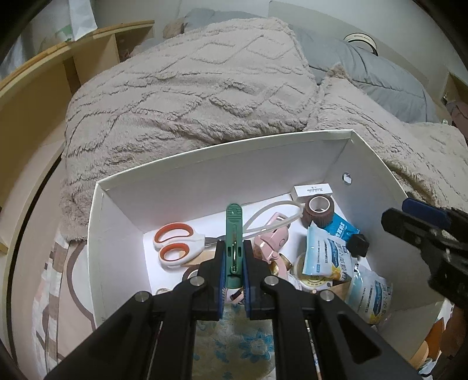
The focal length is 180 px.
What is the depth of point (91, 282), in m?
0.08
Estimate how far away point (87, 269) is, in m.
0.17
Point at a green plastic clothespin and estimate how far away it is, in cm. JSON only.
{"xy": [234, 243], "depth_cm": 11.0}
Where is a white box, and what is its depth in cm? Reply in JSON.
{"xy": [192, 186], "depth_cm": 18.4}
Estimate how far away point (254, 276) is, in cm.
8.2
